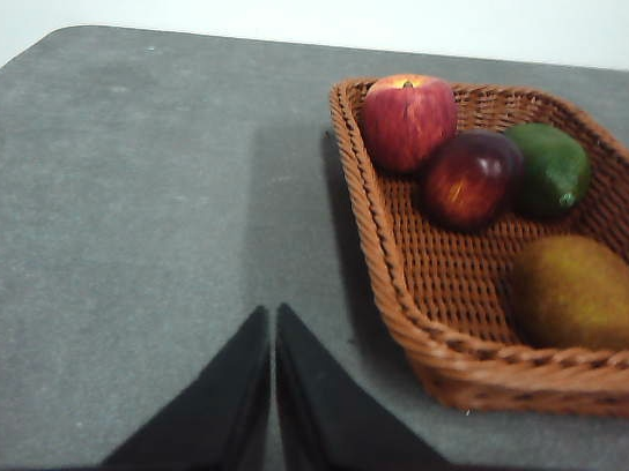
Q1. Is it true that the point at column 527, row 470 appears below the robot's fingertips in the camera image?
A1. yes

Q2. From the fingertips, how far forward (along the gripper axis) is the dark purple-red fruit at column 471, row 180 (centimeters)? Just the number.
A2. 19.6

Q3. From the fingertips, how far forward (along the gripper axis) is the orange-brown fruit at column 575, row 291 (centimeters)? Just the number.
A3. 10.6

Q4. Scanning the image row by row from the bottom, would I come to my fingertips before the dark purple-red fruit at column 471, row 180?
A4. yes

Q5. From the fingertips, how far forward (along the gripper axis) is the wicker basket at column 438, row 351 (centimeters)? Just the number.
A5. 5.8

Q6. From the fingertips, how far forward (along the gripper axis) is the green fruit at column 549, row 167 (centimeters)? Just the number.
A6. 21.8

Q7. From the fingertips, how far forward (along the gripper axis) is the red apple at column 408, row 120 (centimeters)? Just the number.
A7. 25.1

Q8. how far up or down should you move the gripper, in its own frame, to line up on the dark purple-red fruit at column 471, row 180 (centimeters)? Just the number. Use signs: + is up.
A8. -3.3

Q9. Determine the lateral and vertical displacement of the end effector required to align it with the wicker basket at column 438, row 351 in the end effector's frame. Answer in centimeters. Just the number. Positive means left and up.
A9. [-6.0, -5.2]

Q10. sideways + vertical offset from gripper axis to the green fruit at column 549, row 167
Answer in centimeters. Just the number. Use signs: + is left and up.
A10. [-17.6, -3.2]

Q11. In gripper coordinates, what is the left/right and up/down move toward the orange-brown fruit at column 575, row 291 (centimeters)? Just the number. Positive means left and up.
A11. [-13.7, -5.5]

